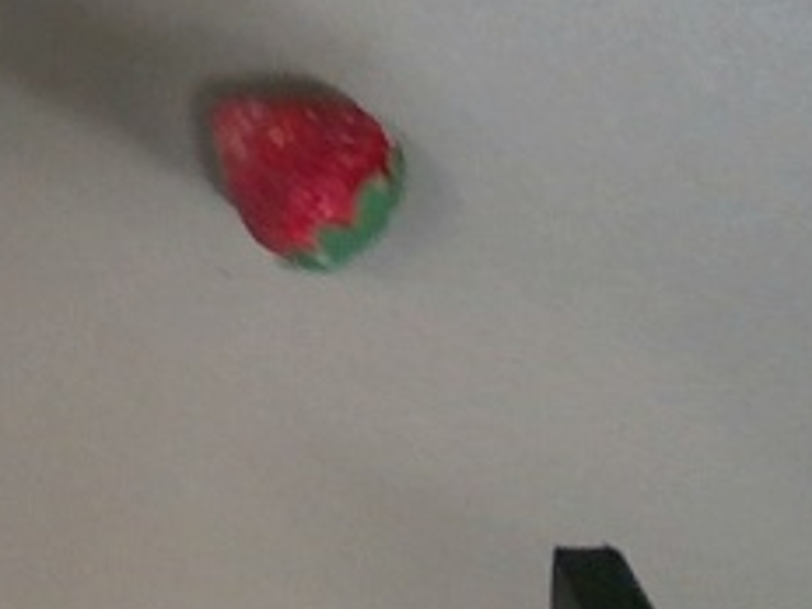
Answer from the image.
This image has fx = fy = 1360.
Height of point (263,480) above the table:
0.0 centimeters
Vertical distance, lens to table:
24.1 centimeters
